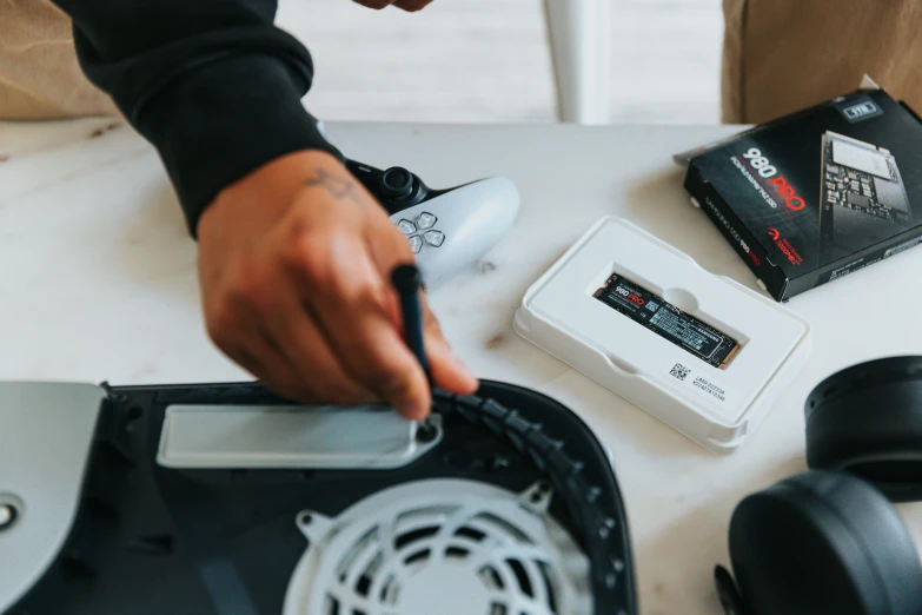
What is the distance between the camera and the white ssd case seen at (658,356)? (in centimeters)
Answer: 63.3 cm.
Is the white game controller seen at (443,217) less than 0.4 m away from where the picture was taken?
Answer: Nope.
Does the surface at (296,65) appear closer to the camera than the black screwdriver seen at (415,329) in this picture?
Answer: Nope.
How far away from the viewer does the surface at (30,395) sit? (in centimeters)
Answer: 55.4 cm.
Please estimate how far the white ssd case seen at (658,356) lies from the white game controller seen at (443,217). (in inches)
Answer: 5.4 in.
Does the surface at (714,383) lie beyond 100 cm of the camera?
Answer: Nope.
